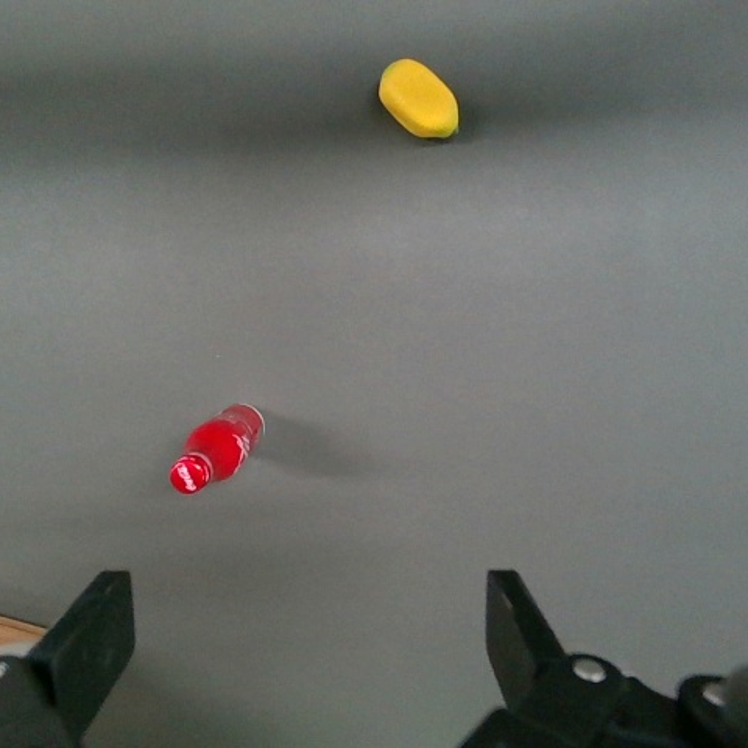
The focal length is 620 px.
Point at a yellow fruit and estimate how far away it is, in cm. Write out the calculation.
Location: (418, 97)
Endpoints: (386, 68), (454, 135)
Apparent size = √((454 − 386)² + (135 − 68)²) = 95 px
Actual size ≈ 8.2 cm
Distance from the camera = focal length × actual size / apparent size = 620 × 8.2 / 95 = 53.5 cm
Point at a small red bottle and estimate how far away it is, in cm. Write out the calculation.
Location: (215, 451)
Endpoints: (195, 429), (236, 470)
Apparent size = √((236 − 195)² + (470 − 429)²) = 58 px
Actual size ≈ 4.9 cm
Distance from the camera = focal length × actual size / apparent size = 620 × 4.9 / 58 = 52.4 cm
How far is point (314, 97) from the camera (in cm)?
57.8
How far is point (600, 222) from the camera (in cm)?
58.6
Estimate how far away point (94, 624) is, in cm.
12.0
